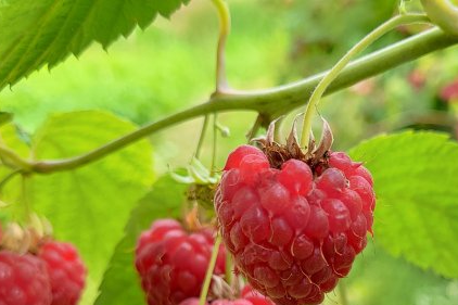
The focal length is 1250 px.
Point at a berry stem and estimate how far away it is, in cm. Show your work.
Pixel: (345, 63)
Opposite edges: (300, 141), (401, 14)
Size in the image = √((401 − 300)² + (141 − 14)²) = 162 px
Actual size ≈ 2.2 cm
Distance from the camera = focal length × actual size ÷ size in the image = 1250 × 2.2 ÷ 162 = 17.0 cm
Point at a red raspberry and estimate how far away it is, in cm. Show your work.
Pixel: (293, 221)
Opposite edges: (217, 193), (363, 248)
Size in the image = √((363 − 217)² + (248 − 193)²) = 156 px
Actual size ≈ 2.1 cm
Distance from the camera = focal length × actual size ÷ size in the image = 1250 × 2.1 ÷ 156 = 16.8 cm
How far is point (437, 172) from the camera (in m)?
0.24
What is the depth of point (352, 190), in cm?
17.0
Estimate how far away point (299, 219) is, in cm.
16.8
